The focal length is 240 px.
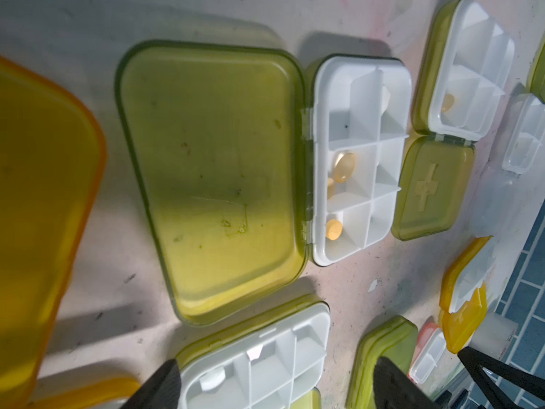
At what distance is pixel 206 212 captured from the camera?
10.0 centimetres

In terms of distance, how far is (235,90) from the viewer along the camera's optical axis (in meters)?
0.10

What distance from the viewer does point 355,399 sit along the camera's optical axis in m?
0.21

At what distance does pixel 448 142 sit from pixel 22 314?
0.808 feet

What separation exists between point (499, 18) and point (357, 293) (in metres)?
0.22

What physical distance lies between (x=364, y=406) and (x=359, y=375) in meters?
0.03

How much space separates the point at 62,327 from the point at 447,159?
0.803 ft

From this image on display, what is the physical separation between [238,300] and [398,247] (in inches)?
5.84

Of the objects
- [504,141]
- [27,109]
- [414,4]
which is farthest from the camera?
[504,141]

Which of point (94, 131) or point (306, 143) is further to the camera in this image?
point (306, 143)

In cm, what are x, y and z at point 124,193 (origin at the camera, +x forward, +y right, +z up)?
(8.4, -5.0, 0.3)

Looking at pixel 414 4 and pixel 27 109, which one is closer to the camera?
pixel 27 109

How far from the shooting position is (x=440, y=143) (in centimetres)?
17.7

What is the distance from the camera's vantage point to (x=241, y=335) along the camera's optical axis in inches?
4.79

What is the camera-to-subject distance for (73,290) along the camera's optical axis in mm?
82

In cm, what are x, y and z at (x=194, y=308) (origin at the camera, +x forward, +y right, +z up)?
(10.7, -3.5, -4.4)

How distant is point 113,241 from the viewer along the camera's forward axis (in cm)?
8.6

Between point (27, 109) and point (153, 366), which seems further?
point (153, 366)

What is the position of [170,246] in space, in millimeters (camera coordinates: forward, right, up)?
(95, -40, -16)

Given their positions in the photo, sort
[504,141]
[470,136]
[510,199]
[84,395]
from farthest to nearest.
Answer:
[510,199] > [504,141] > [470,136] > [84,395]

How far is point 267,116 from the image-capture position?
0.10 meters

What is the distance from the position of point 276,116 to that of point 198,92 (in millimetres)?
33

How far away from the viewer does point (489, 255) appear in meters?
0.30
